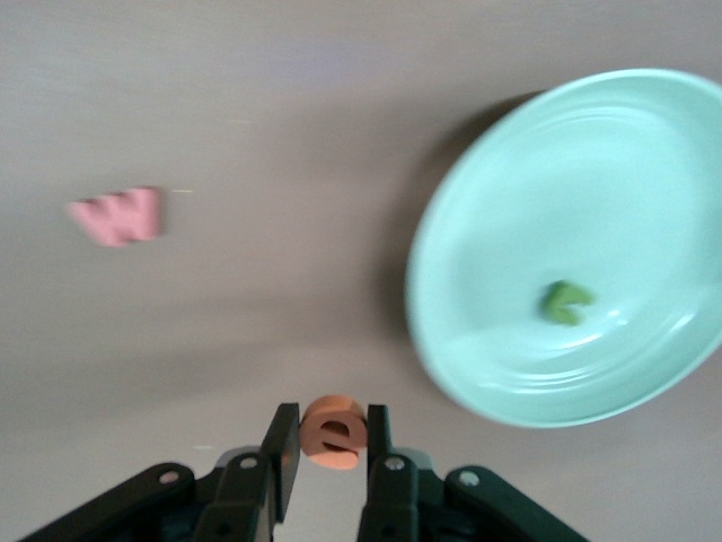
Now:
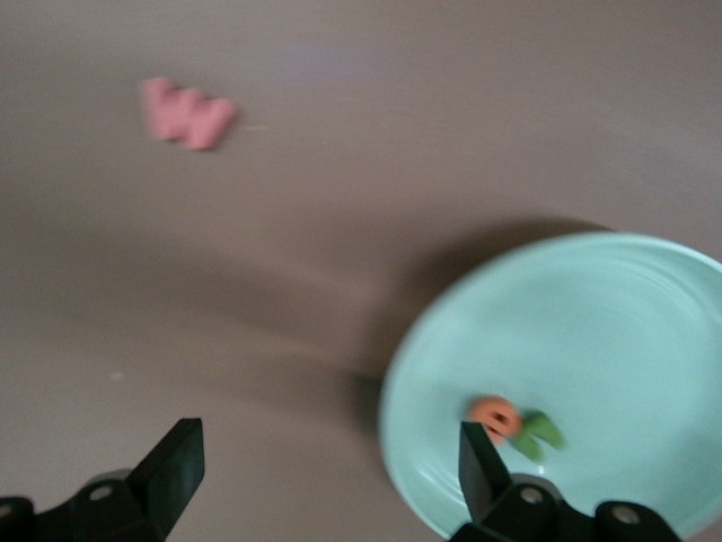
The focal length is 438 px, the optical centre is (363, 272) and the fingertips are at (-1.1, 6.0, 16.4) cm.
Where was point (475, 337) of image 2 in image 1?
[472, 239]
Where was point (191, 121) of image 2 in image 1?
[127, 222]
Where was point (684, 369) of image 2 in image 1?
[670, 174]
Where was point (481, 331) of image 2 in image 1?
[475, 231]
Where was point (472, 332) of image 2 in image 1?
[467, 235]
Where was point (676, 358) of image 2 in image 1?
[657, 169]
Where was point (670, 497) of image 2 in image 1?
[717, 286]
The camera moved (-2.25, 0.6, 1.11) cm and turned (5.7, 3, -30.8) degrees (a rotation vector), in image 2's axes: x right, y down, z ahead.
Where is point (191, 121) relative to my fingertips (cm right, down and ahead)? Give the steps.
Same point in image 1: (127, 222)
Lens distortion: small
With the camera's turn undone = (127, 222) rotated by (-5.7, -3, 30.8) degrees = (151, 143)
Disparity in x = 151 - 191 = -40 px
Pixels from centre = 151 - 363 = -212 px
Depth = (focal length · move right - pixels from centre · move ahead) / disparity = (438 · (-2.25) - (-212) · 1.11) / (-40) = (-985.5 - (-235.32)) / (-40) = -750.18 / (-40) = 18.8 cm
Right of the camera = (x - centre x) · depth / focal length = (191 - 363) · 18.8 / 438 = -7.4 cm
Down from the camera = (y - centre y) · depth / focal length = (121 - 272) · 18.8 / 438 = -6.5 cm
From the fingertips = (right, down, depth) - fingertips = (-7.4, -6.5, 18.8) - (-1.1, 6.0, 16.4) = (-6.3, -12.5, 2.4) cm
Would closing now pinch that exact spot? no
